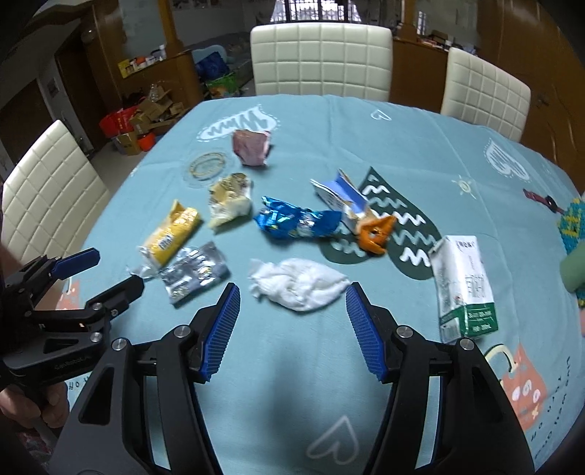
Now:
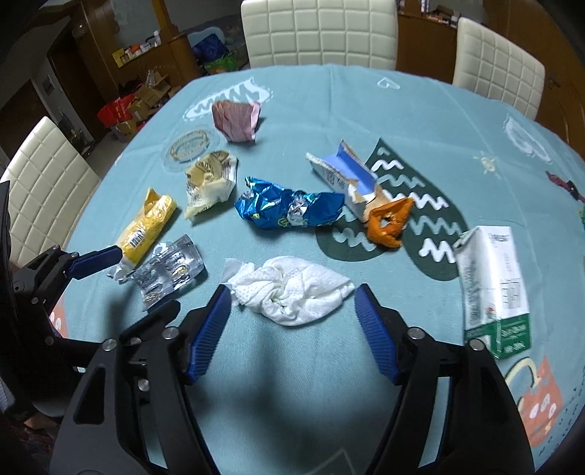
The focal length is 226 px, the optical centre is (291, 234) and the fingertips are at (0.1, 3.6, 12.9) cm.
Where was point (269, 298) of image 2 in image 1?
[285, 288]
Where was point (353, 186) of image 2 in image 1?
[348, 206]
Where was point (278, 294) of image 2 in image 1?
[292, 285]
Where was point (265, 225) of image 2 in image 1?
[279, 235]
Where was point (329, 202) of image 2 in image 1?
[330, 219]
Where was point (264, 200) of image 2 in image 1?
[280, 215]
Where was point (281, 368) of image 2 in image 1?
[292, 347]
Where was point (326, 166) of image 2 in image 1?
[327, 190]
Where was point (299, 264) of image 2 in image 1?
[307, 264]
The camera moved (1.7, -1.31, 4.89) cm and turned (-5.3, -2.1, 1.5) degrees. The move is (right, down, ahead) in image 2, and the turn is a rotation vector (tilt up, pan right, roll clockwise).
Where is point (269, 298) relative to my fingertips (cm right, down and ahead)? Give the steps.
Same point in image 1: (285, 288)
Lens distortion: small
Corrected for the turn = (285, 288) rotated by (5.3, 2.1, -1.5) degrees = (294, 266)
Disparity in y = 266 - 298 = -32 px
Pixels from centre = 266 - 234 = 32 px
Depth = (focal length × move down - pixels from centre × move ahead) / disparity = (226 × (-1.31) - 32 × 4.89) / (-32) = (-296.06 - 156.48) / (-32) = -452.54 / (-32) = 14.1 cm
Right of the camera = (x - centre x) × depth / focal length = (269 - 291) × 14.1 / 226 = -1.4 cm
Down from the camera = (y - centre y) × depth / focal length = (298 - 234) × 14.1 / 226 = 4.0 cm
From the fingertips = (right, down, depth) - fingertips = (-1.4, 4.0, 14.1) - (0.1, 3.6, 12.9) = (-1.5, 0.4, 1.2) cm
Between the fingers? maybe
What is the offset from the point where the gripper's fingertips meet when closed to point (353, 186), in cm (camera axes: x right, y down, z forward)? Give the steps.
Same point in image 1: (348, 206)
Lens distortion: small
Corrected for the turn = (348, 206) rotated by (5.3, 2.1, -1.5) degrees = (357, 182)
Disparity in x = 357 - 353 = 4 px, too small to triangulate
Estimated depth ≈ 17.2 cm
Right of the camera ≈ 4.9 cm
Down from the camera ≈ -3.8 cm
From the fingertips = (right, down, depth) - fingertips = (4.9, -3.8, 17.2) - (0.1, 3.6, 12.9) = (4.8, -7.4, 4.3) cm
Between the fingers? no
